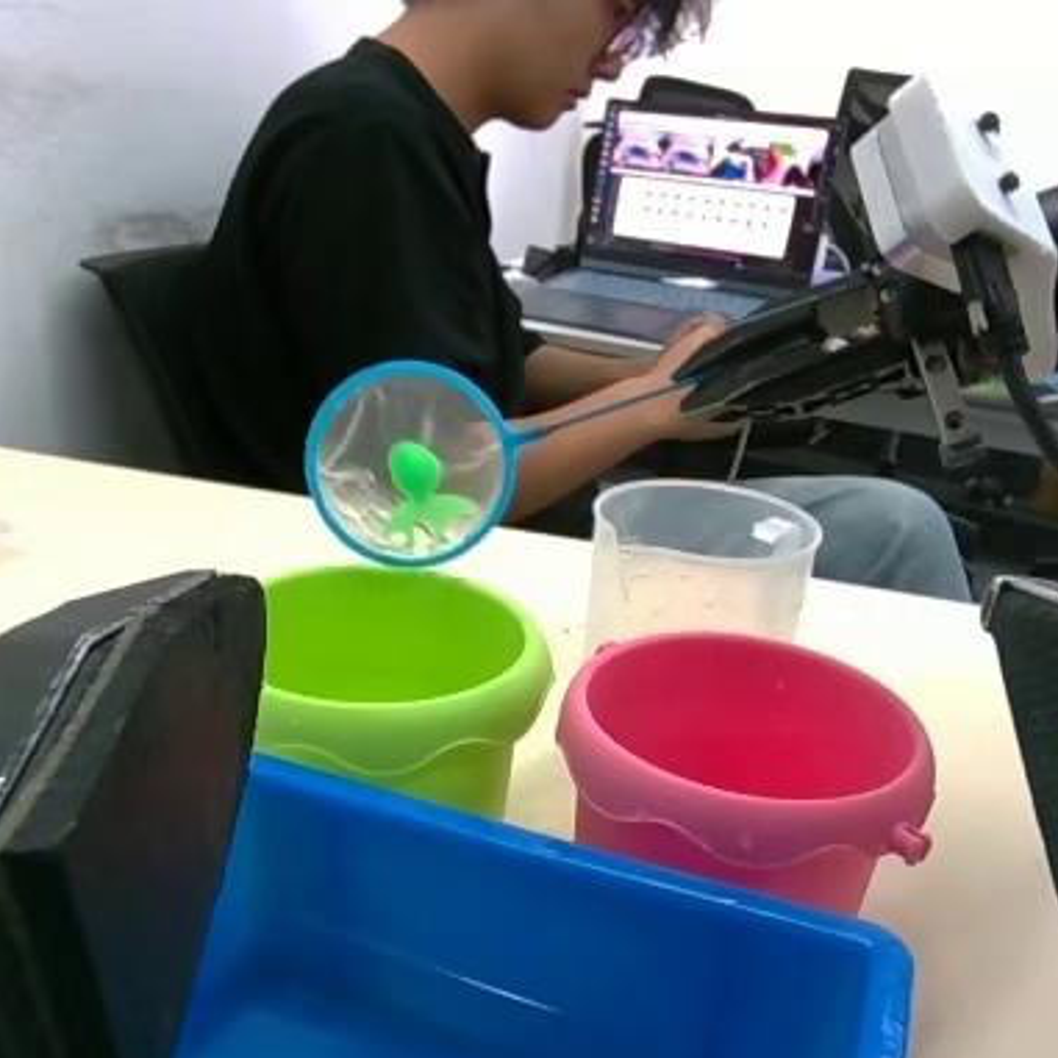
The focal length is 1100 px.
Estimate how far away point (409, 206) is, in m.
0.895
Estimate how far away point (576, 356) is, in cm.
129.0
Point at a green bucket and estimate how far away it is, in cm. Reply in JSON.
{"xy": [376, 665], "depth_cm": 40.8}
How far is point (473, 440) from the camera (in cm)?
40.1
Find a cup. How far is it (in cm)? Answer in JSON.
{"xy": [676, 570], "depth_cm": 39.4}
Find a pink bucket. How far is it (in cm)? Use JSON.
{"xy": [745, 762], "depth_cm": 38.4}
